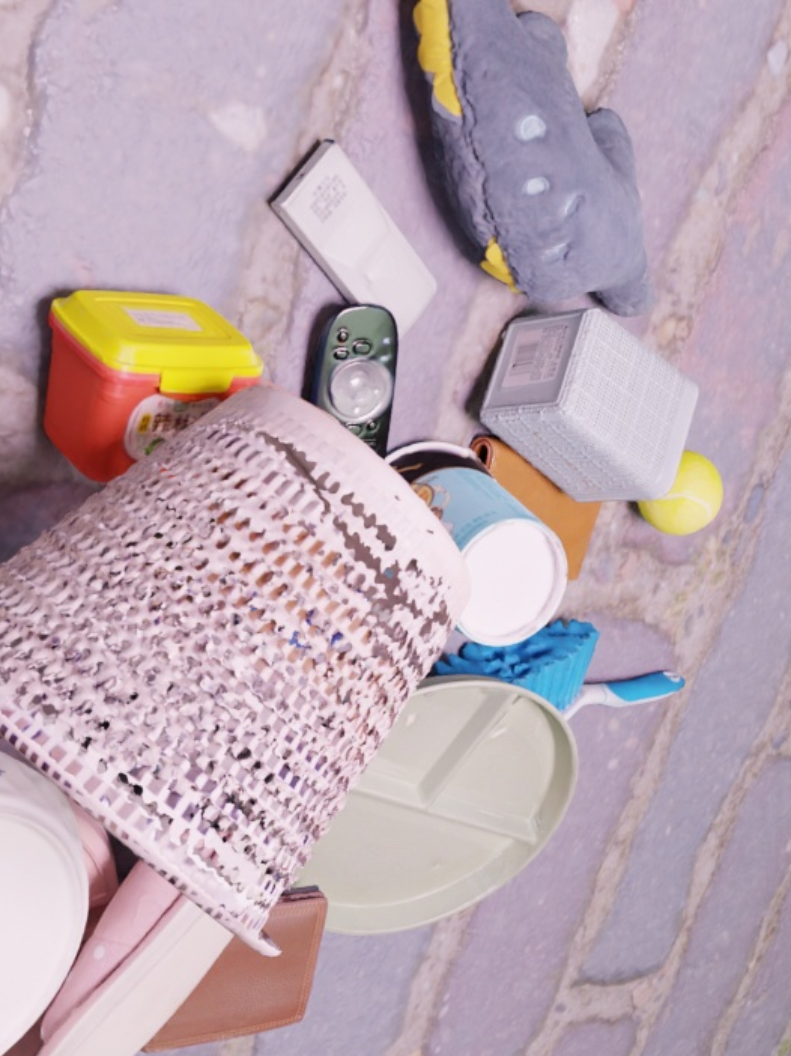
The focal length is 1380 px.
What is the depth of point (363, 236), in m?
0.768
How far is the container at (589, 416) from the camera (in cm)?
89.7
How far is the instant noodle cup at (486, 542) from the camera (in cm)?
84.0
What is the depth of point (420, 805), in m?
0.926
